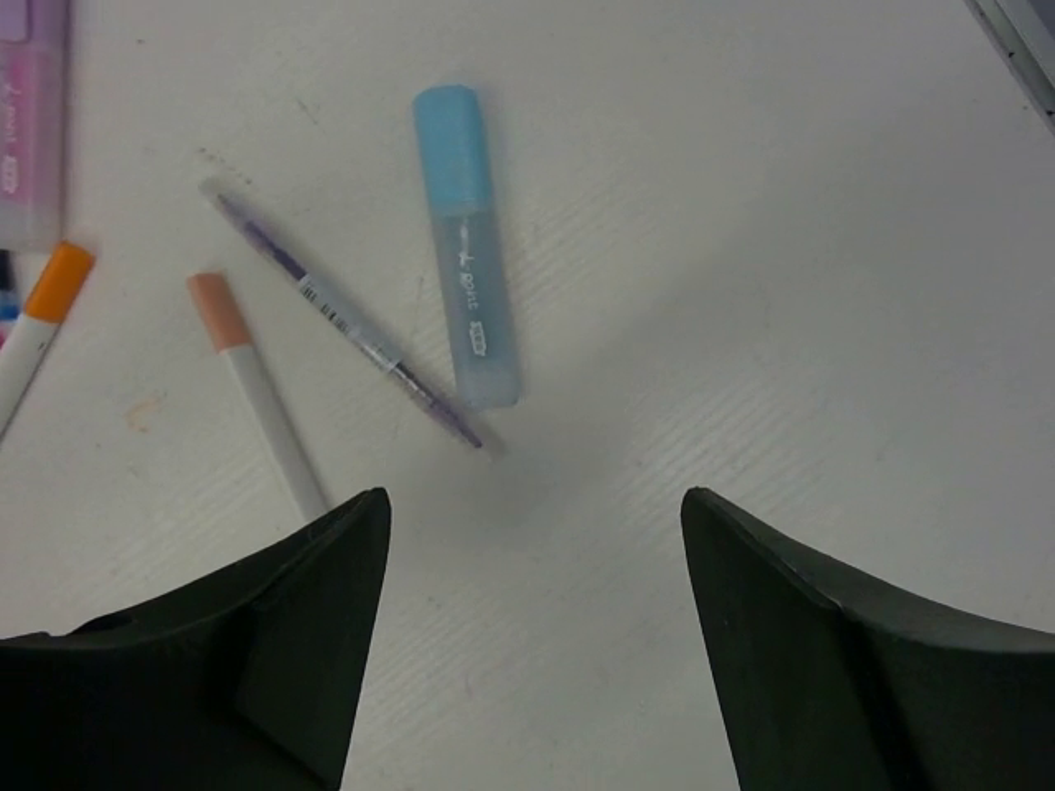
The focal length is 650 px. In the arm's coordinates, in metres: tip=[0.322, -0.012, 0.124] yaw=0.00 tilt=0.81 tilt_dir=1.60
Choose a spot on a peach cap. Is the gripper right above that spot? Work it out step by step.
Peach cap: at (216, 308)
Going straight down, the gripper lands at: (546, 431)
Error right in the image ≈ -0.127 m
Error up in the image ≈ 0.048 m
Image right, in the arm's axes = (cos(yaw), sin(yaw)) = (cos(0.00), sin(0.00)) = (1.000, 0.000)
Image up, in the arm's axes = (-sin(yaw), cos(yaw)) = (0.000, 1.000)
Move = error right × image right + error up × image up = -0.127 × (1.000, 0.000) + 0.048 × (0.000, 1.000) = (-0.127, 0.048) m
Target = tip + move = (0.322, -0.012) + (-0.127, 0.048) = (0.195, 0.036) m
Distance to move = √((-0.127)² + 0.048²) = 0.136 m
Lined up (within 0.02 m)? 0.136 ≥ 0.02, so no
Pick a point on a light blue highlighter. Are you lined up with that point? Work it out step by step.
Light blue highlighter: at (467, 264)
Going straight down, the gripper lands at: (546, 431)
Error right in the image ≈ -0.031 m
Error up in the image ≈ 0.065 m
Image right, in the arm's axes = (cos(yaw), sin(yaw)) = (cos(0.00), sin(0.00)) = (1.000, 0.000)
Image up, in the arm's axes = (-sin(yaw), cos(yaw)) = (0.000, 1.000)
Move = error right × image right + error up × image up = -0.031 × (1.000, 0.000) + 0.065 × (0.000, 1.000) = (-0.031, 0.065) m
Target = tip + move = (0.322, -0.012) + (-0.031, 0.065) = (0.291, 0.053) m
Distance to move = √((-0.031)² + 0.065²) = 0.072 m
Lined up (within 0.02 m)? 0.072 ≥ 0.02, so no
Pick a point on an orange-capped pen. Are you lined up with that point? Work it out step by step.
Orange-capped pen: at (42, 313)
Going straight down, the gripper lands at: (546, 431)
Error right in the image ≈ -0.194 m
Error up in the image ≈ 0.047 m
Image right, in the arm's axes = (cos(yaw), sin(yaw)) = (cos(0.00), sin(0.00)) = (1.000, 0.000)
Image up, in the arm's axes = (-sin(yaw), cos(yaw)) = (0.000, 1.000)
Move = error right × image right + error up × image up = -0.194 × (1.000, 0.000) + 0.047 × (0.000, 1.000) = (-0.194, 0.047) m
Target = tip + move = (0.322, -0.012) + (-0.194, 0.047) = (0.128, 0.035) m
Distance to move = √((-0.194)² + 0.047²) = 0.200 m
Lined up (within 0.02 m)? 0.200 ≥ 0.02, so no
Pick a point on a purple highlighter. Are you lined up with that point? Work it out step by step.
Purple highlighter: at (33, 116)
Going straight down, the gripper lands at: (546, 431)
Error right in the image ≈ -0.191 m
Error up in the image ≈ 0.120 m
Image right, in the arm's axes = (cos(yaw), sin(yaw)) = (cos(0.00), sin(0.00)) = (1.000, 0.000)
Image up, in the arm's axes = (-sin(yaw), cos(yaw)) = (0.000, 1.000)
Move = error right × image right + error up × image up = -0.191 × (1.000, 0.000) + 0.120 × (0.000, 1.000) = (-0.191, 0.120) m
Target = tip + move = (0.322, -0.012) + (-0.191, 0.120) = (0.131, 0.108) m
Distance to move = √((-0.191)² + 0.120²) = 0.226 m
Lined up (within 0.02 m)? 0.226 ≥ 0.02, so no
